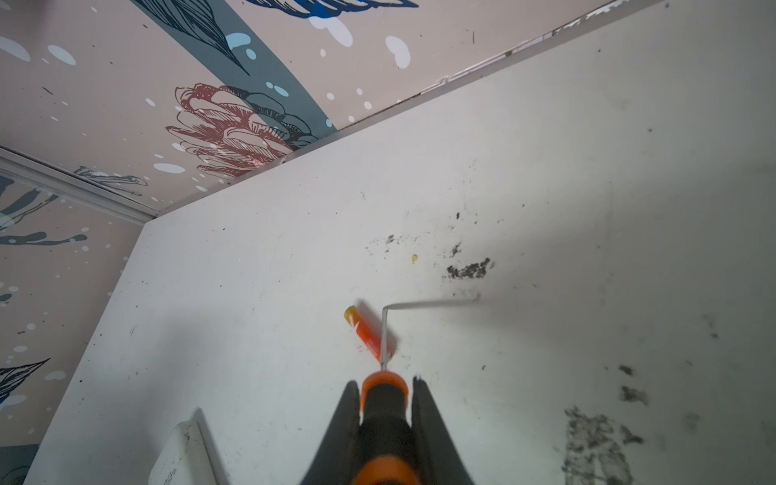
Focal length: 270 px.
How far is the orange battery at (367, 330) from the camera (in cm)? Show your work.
Physical size ≈ 3.4 cm
Edges: (350, 307), (380, 347)
Size in pixels = √((380 - 350)² + (347 - 307)²) = 50 px
Depth = focal length × physical size / size in pixels = 270 × 3.4 / 50 = 18.4 cm
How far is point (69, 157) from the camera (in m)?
0.51
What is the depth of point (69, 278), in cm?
57.5
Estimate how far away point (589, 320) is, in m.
0.12
